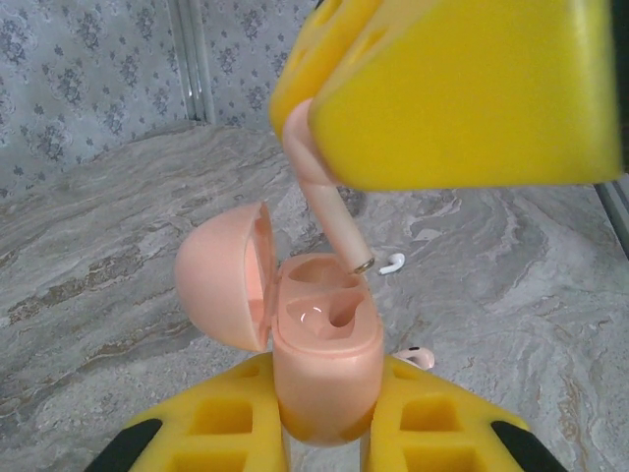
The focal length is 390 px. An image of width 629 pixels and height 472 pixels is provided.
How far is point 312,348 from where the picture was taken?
0.062 metres

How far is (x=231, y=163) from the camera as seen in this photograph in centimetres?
57.3

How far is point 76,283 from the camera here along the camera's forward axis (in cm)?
34.9

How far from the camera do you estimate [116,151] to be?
60.1cm

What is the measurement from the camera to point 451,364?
0.284 meters

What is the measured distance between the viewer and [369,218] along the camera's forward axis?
0.451m

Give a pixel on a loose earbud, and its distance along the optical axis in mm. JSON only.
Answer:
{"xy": [393, 262], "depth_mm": 376}

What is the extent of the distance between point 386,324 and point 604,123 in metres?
0.284

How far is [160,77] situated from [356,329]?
770 millimetres

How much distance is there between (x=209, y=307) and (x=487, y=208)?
47.3cm

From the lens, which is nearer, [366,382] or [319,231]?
[366,382]

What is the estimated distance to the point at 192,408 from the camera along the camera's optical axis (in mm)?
65

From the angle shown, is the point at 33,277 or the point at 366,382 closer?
the point at 366,382

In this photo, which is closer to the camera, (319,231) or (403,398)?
(403,398)

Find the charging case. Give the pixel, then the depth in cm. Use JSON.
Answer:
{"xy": [326, 359], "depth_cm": 6.1}

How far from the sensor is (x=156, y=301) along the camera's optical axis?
333 millimetres

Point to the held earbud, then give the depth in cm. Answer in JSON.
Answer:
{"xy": [329, 210], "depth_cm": 6.6}

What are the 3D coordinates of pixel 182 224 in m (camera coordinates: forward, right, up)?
(0.434, -0.154, 0.013)

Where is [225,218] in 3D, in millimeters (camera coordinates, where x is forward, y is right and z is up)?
(80, -19, 4)
